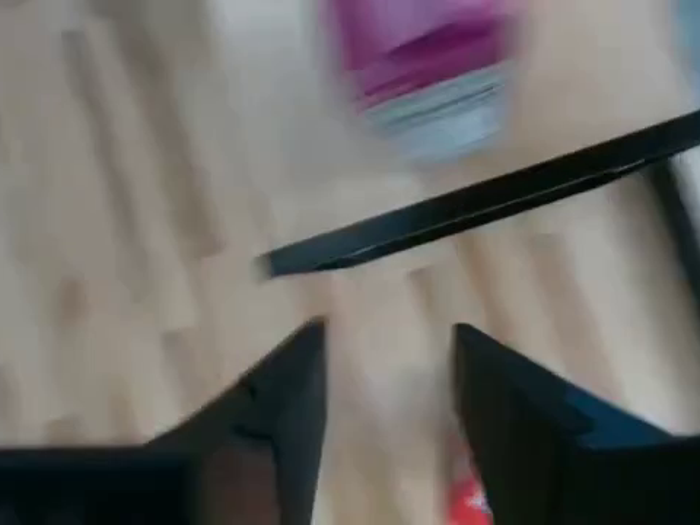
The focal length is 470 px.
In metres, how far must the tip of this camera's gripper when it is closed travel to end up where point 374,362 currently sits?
0.276

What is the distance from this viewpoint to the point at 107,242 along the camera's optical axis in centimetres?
41.4

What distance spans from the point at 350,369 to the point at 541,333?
5.91 inches

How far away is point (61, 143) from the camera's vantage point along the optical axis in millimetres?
420

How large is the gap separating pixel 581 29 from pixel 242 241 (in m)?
0.308

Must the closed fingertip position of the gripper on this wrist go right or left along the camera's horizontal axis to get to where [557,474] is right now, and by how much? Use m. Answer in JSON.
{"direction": "right", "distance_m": 0.017}

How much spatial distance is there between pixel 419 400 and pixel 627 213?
0.689 feet

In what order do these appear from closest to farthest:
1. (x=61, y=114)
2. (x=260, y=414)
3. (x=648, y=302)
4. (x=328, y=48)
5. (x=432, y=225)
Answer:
(x=260, y=414), (x=432, y=225), (x=648, y=302), (x=328, y=48), (x=61, y=114)

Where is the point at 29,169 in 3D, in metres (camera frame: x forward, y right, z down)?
(0.425, -0.291, -0.084)

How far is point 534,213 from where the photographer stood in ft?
1.172

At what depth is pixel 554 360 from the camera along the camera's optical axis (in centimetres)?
35.6

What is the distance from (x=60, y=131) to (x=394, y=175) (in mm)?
302

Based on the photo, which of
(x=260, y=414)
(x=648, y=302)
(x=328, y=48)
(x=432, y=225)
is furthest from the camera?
(x=328, y=48)

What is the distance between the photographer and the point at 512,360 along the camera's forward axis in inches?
3.27

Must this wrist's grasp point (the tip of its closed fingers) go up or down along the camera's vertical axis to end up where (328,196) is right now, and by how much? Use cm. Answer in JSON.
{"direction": "up", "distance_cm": 7.2}

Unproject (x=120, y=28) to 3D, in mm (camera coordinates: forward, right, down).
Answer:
(410, -201, -205)

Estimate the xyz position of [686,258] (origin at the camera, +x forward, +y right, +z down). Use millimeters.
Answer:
(340, 244, -3)

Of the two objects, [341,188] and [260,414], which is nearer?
[260,414]

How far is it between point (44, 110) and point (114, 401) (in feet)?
0.884

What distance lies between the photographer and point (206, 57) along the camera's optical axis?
15.65 inches

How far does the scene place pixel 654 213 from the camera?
0.344m

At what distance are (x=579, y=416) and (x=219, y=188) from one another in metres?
0.371

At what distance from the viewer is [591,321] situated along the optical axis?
352 mm

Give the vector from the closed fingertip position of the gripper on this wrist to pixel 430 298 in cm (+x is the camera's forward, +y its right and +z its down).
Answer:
(26.1, 5.3, 0.9)

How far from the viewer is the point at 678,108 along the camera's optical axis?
0.339m

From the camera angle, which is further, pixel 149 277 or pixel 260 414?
pixel 149 277

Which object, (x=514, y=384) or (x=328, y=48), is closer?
(x=514, y=384)
